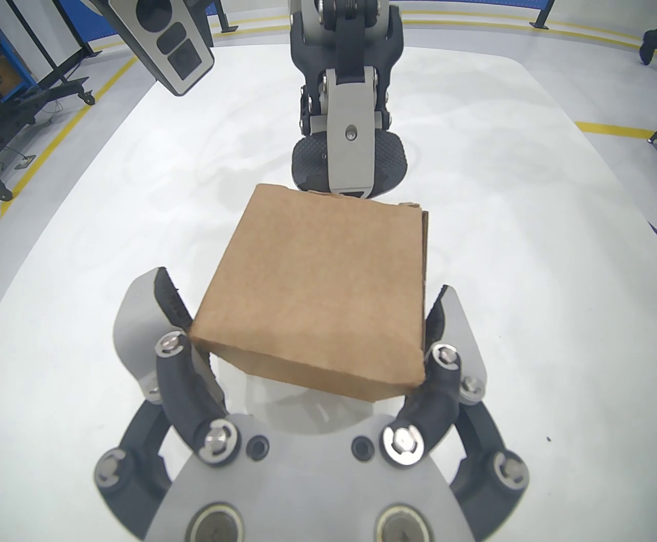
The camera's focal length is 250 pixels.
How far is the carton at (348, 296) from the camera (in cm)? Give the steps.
Real size ≈ 8.0 cm
Edge pixels: (212, 278), (423, 307)
Apparent size = √((423 − 212)² + (307 − 278)²) = 213 px
Distance from the camera = focal length × real size / apparent size = 250 × 8.0 / 213 = 9.4 cm
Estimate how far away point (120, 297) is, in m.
0.181
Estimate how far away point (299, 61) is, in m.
0.107
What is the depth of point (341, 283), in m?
0.092
